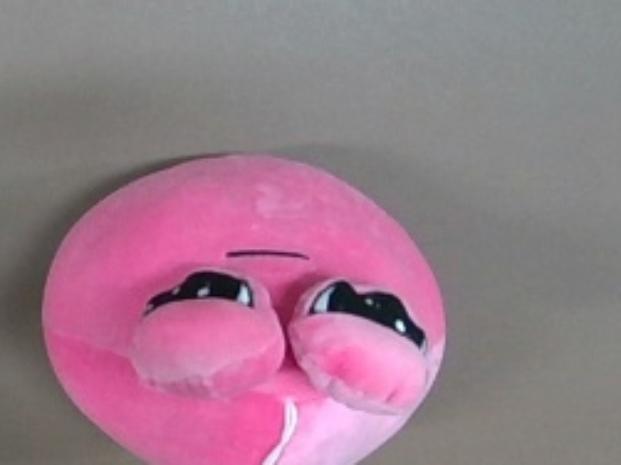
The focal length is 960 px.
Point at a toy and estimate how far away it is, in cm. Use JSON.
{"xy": [246, 322], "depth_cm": 33.0}
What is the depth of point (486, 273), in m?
0.514
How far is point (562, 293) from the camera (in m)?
0.516
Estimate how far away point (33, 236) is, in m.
0.510
